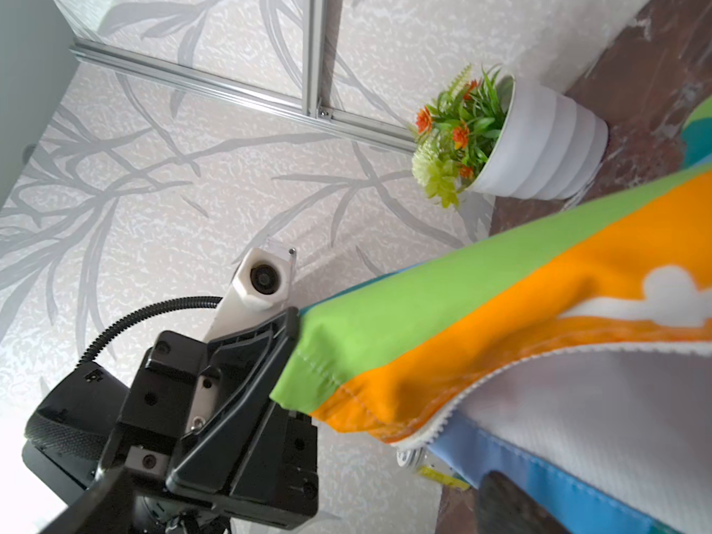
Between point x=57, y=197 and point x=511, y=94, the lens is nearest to point x=511, y=94.
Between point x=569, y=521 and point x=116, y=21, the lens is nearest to point x=569, y=521.
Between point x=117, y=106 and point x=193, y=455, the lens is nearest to point x=193, y=455.
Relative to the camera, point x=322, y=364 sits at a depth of 12.3 cm.
